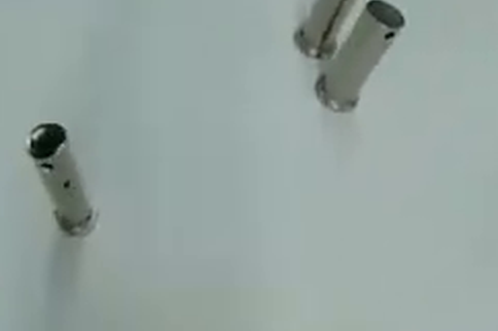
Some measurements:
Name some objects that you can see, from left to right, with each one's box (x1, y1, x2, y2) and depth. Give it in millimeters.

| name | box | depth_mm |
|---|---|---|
| silver metal cylinder | [27, 123, 97, 236] | 128 |
| silver metal cylinder | [315, 0, 405, 111] | 211 |

